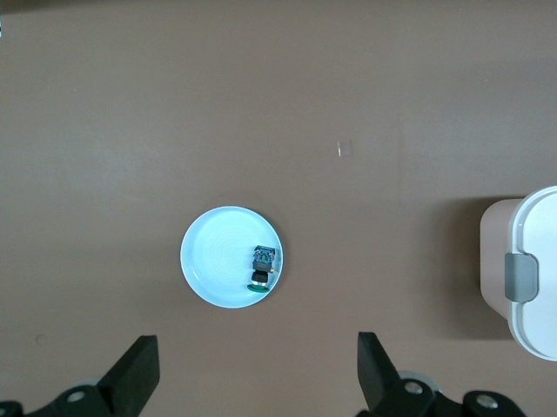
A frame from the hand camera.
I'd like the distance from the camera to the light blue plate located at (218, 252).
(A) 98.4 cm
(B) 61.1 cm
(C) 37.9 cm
(B)
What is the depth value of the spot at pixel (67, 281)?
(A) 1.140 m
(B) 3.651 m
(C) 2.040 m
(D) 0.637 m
(D)
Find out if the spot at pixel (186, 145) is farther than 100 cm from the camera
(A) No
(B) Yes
(A)
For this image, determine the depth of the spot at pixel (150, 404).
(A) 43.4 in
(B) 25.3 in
(B)
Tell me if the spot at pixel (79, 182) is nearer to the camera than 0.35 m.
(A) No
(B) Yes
(A)
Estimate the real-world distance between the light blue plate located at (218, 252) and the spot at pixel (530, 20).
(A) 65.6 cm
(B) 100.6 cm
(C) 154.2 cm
(A)
